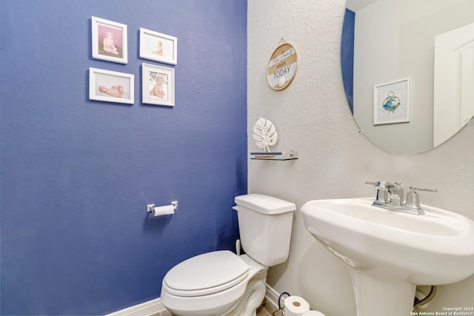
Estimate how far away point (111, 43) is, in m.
1.163
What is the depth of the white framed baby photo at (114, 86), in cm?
117.6
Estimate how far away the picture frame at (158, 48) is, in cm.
129.9
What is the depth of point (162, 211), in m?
1.285
